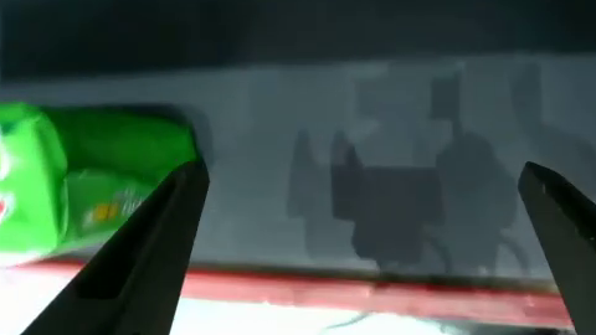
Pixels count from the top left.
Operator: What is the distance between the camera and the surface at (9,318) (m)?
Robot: About 0.309 m.
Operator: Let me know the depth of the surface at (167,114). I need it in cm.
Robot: Around 28.8 cm.
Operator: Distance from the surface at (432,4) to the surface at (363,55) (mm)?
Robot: Approximately 53 mm.
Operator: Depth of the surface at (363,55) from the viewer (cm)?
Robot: About 26.0 cm from the camera.
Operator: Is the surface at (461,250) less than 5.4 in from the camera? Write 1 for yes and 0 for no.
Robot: 0
